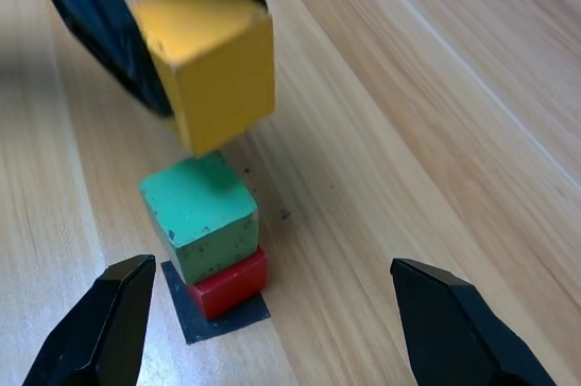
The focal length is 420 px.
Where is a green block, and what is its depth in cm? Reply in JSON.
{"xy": [200, 214], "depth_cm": 18.3}
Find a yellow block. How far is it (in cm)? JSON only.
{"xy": [212, 66], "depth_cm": 13.8}
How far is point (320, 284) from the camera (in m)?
0.249
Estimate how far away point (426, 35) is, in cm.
36.2
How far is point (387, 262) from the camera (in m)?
0.255
